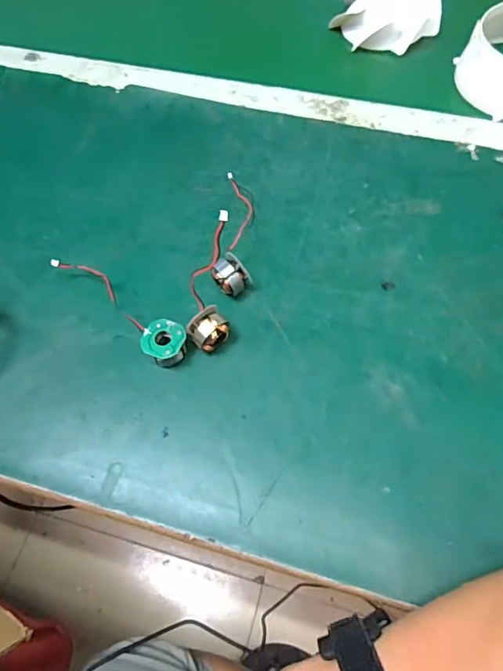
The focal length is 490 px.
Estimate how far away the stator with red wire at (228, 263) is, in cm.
40.1
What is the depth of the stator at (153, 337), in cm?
37.4
